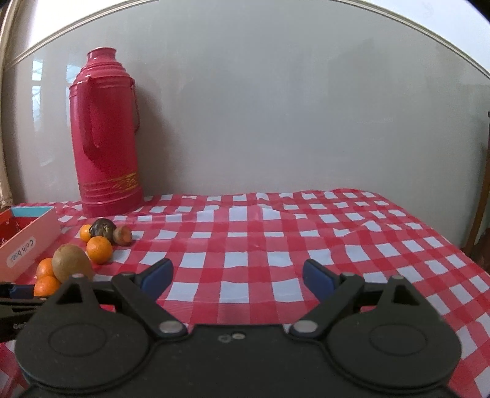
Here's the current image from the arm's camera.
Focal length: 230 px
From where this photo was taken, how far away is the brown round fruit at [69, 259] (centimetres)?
~19.5 centimeters.

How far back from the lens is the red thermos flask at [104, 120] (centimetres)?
~35.2 centimeters.

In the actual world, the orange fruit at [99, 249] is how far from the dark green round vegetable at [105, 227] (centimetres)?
~5.7 centimeters.

